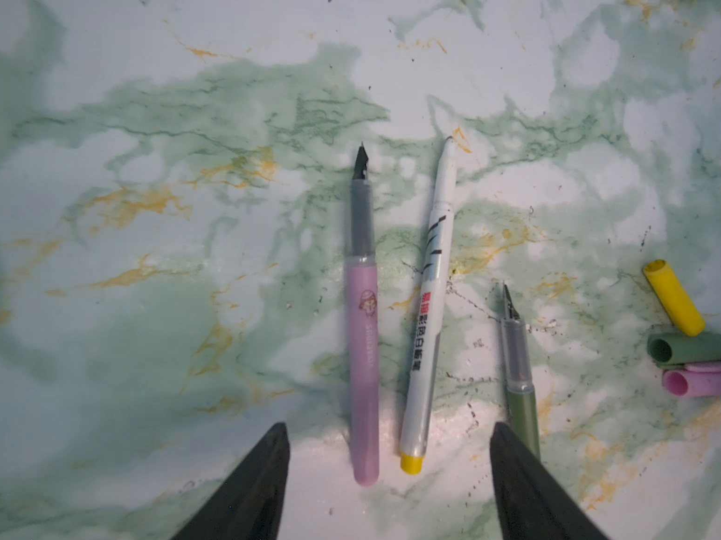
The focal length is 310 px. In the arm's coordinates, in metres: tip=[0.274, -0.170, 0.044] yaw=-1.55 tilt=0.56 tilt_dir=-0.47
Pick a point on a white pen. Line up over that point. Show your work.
White pen: pixel (427, 310)
Going straight down, the gripper lands at: (365, 402)
Gap right in the picture ≈ 0.026 m
Gap up in the picture ≈ 0.031 m
Picture right, in the arm's axes = (cos(yaw), sin(yaw)) = (cos(-1.55), sin(-1.55)) = (0.021, -1.000)
Picture up, in the arm's axes = (-sin(yaw), cos(yaw)) = (1.000, 0.021)
Move = gap right × picture right + gap up × picture up = 0.026 × (0.021, -1.000) + 0.031 × (1.000, 0.021) = (0.032, -0.025) m
New position = tip + move = (0.274, -0.170) + (0.032, -0.025) = (0.306, -0.195) m
Distance to move = √(0.032² + (-0.025)²) = 0.041 m
Lined up before the move (within 0.02 m)? 0.041 ≥ 0.02, so no
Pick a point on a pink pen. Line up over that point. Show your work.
Pink pen: pixel (364, 339)
Going straight down, the gripper lands at: (365, 402)
Gap right in the picture ≈ -0.001 m
Gap up in the picture ≈ 0.023 m
Picture right, in the arm's axes = (cos(yaw), sin(yaw)) = (cos(-1.55), sin(-1.55)) = (0.021, -1.000)
Picture up, in the arm's axes = (-sin(yaw), cos(yaw)) = (1.000, 0.021)
Move = gap right × picture right + gap up × picture up = -0.001 × (0.021, -1.000) + 0.023 × (1.000, 0.021) = (0.023, 0.001) m
New position = tip + move = (0.274, -0.170) + (0.023, 0.001) = (0.297, -0.169) m
Distance to move = √(0.023² + 0.001²) = 0.023 m
Lined up before the move (within 0.02 m)? 0.023 ≥ 0.02, so no
